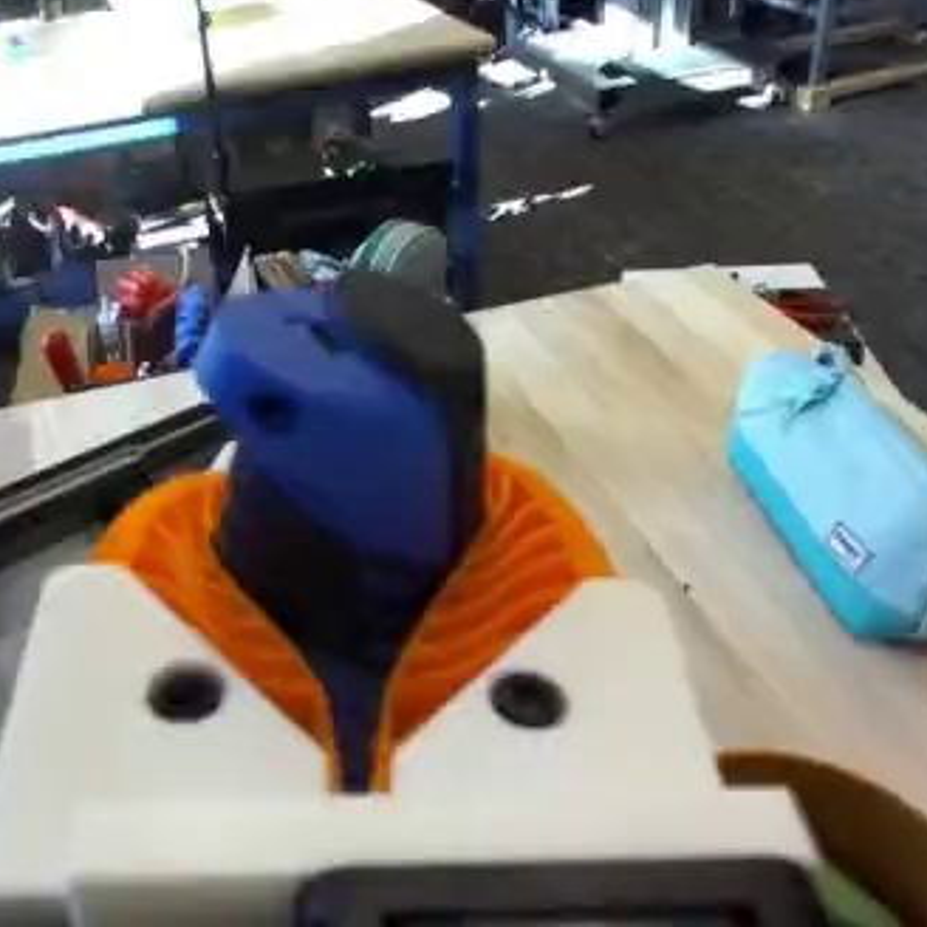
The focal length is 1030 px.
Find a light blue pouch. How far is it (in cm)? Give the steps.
Location: (849, 484)
Edges: (788, 544), (926, 450)
Span in the image = sqrt((926 - 788)^2 + (544 - 450)^2) = 167 px
Real span: about 10.3 cm
Distance = focal length * real span / span in the image = 1030 * 10.3 / 167 = 63.5 cm
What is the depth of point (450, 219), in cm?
245.3
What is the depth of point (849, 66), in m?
3.663
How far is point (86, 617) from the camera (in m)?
0.127
